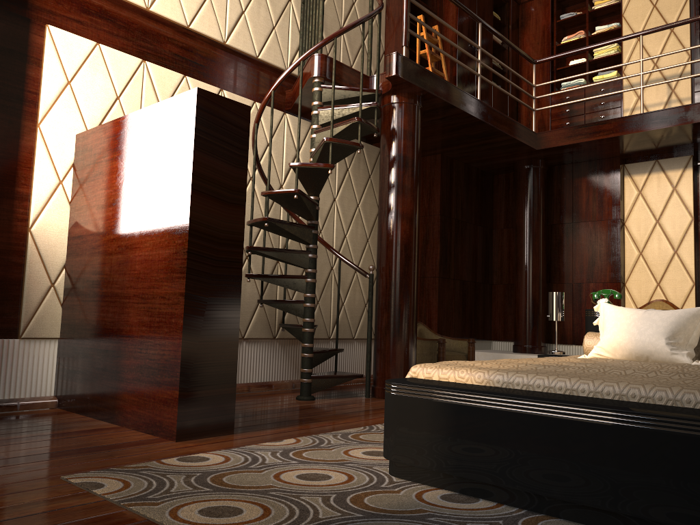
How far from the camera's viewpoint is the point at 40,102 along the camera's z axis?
3380mm

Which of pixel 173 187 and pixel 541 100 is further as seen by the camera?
pixel 541 100

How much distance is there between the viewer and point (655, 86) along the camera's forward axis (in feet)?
18.9

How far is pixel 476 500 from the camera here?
6.02 feet

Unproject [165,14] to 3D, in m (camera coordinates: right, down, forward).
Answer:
(-1.22, -1.63, 3.99)

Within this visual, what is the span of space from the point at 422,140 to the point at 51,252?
11.0 feet

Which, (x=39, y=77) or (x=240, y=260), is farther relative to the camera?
(x=39, y=77)

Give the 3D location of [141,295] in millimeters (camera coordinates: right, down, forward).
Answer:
(-985, 156, 2860)

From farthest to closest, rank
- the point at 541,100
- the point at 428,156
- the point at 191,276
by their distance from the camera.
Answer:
1. the point at 541,100
2. the point at 428,156
3. the point at 191,276

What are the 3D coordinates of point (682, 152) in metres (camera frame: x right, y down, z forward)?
(3.07, -1.02, 5.60)

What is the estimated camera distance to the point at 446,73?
561 centimetres

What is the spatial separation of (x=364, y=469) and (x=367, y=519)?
0.54 metres

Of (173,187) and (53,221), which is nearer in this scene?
(173,187)

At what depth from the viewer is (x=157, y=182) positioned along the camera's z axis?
9.38ft

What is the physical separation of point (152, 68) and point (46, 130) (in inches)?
33.1

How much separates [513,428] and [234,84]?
3547 mm

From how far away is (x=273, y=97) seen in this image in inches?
154

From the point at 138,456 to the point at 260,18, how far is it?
347 cm

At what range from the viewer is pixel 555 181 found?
6250 millimetres

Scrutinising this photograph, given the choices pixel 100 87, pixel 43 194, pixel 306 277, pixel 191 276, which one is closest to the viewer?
pixel 191 276

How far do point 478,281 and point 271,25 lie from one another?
3.31 metres

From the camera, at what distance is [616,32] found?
6284 millimetres

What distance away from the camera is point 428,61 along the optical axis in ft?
17.8
